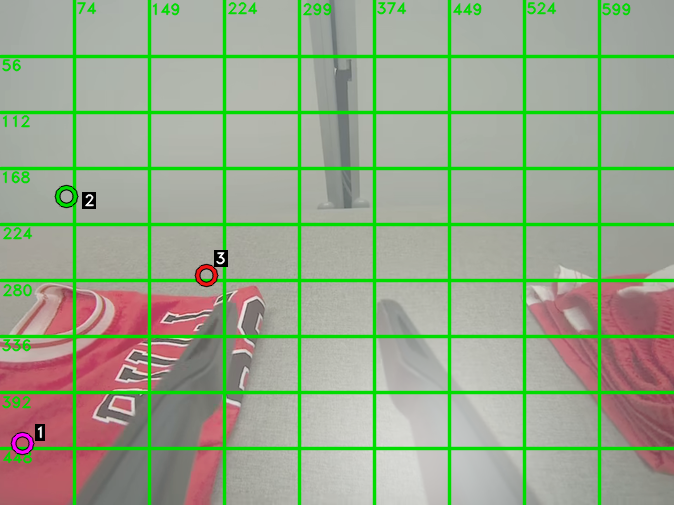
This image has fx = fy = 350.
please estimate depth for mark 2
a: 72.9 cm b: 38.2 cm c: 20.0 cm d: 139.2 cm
a
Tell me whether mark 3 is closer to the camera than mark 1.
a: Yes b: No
b
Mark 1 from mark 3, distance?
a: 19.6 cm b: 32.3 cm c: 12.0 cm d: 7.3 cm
a
